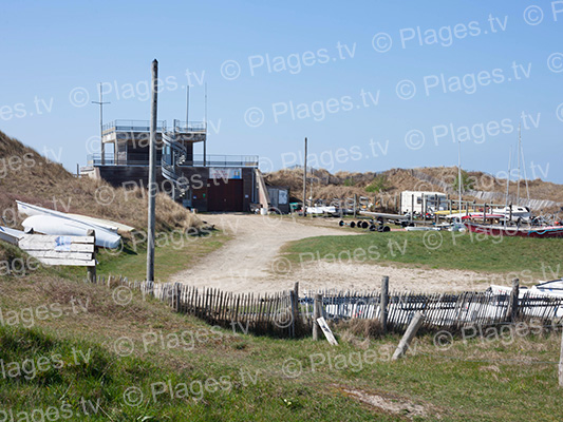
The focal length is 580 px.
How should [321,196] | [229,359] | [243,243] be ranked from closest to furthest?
[229,359] < [243,243] < [321,196]

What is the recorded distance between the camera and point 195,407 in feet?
21.4

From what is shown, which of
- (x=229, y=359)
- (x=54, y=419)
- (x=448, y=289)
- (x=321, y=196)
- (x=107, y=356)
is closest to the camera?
(x=54, y=419)

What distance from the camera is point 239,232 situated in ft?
127

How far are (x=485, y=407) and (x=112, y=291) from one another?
8.22 m

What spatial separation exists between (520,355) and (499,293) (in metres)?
2.49

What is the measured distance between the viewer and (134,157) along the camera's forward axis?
5735 centimetres

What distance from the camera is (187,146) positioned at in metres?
58.1

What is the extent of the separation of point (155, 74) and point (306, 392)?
10522mm

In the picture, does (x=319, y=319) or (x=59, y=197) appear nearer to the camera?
(x=319, y=319)

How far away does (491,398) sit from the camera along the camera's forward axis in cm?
930

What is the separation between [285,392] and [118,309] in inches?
201

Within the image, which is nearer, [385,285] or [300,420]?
[300,420]

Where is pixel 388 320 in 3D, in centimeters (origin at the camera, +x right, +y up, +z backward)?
(246, -252, -1338)

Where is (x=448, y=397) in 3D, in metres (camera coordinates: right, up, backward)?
(2.59, -2.89, -8.98)

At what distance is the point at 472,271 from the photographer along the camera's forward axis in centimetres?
2445

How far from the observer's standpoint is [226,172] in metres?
56.7

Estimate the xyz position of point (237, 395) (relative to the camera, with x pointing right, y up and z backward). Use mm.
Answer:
(-543, -2254, -7091)

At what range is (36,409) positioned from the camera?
592 cm

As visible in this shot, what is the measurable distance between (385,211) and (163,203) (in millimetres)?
28046

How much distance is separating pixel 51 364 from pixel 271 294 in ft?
23.6

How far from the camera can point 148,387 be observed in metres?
6.75

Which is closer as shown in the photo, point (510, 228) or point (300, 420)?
point (300, 420)
